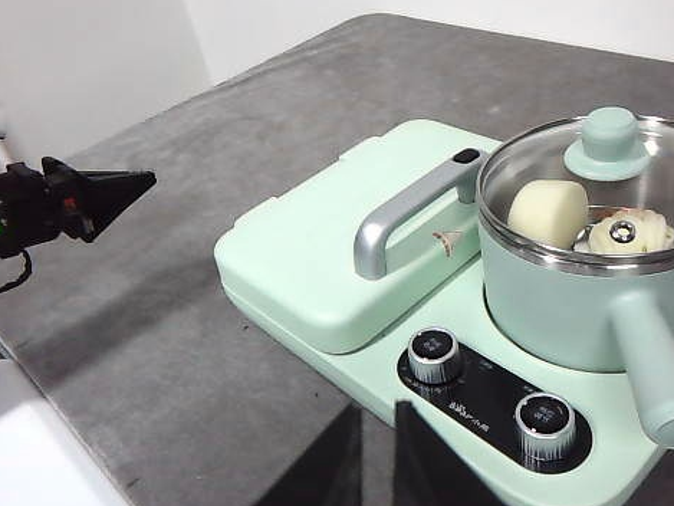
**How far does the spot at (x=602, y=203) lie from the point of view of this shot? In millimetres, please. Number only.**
404

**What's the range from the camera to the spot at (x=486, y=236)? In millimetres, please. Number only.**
396

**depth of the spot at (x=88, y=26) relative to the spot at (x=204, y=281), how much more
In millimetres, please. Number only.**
856

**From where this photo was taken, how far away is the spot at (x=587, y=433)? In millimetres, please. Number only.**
356

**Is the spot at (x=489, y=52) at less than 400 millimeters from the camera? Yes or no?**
No

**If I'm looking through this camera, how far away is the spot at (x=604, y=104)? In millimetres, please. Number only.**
747

